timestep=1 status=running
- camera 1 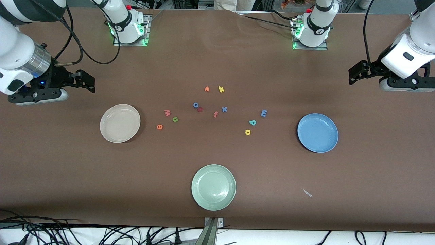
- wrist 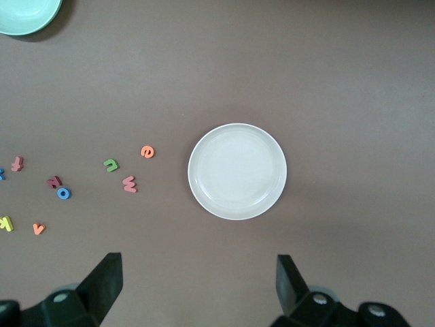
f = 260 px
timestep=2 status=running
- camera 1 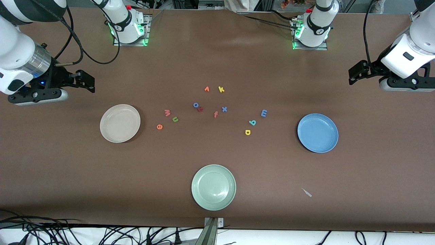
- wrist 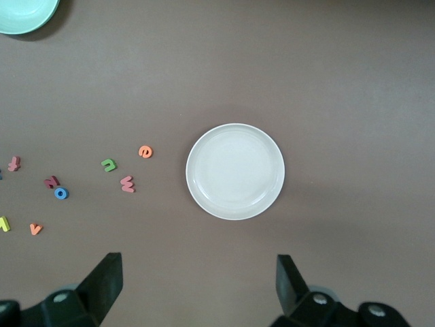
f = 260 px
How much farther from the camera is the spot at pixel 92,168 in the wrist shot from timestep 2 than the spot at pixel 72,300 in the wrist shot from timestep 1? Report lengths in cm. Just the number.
45.3

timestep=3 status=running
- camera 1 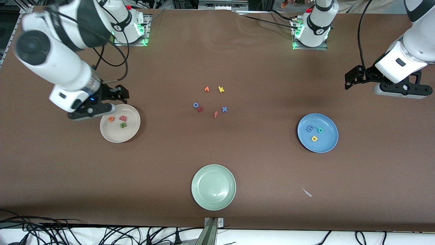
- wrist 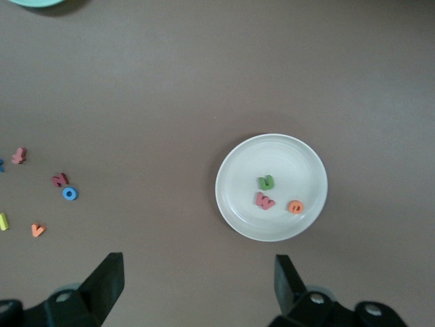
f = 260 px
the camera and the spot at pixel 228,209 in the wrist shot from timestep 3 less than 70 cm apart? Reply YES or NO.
YES

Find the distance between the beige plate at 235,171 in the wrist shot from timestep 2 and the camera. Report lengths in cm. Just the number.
54.8

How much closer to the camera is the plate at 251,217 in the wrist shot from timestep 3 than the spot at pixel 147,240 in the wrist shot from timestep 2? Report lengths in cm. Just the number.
8.8

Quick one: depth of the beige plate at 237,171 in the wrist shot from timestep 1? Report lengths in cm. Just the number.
54.8

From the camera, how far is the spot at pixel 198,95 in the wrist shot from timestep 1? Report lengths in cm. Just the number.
52.8

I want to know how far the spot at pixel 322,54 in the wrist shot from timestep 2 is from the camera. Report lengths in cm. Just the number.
51.0

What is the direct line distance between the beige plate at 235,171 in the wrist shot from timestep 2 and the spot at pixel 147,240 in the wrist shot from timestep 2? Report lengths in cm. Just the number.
25.1

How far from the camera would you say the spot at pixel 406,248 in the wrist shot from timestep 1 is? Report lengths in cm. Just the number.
57.2

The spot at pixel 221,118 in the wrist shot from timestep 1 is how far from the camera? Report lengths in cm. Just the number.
53.5

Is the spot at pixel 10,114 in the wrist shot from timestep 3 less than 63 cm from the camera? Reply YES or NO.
YES

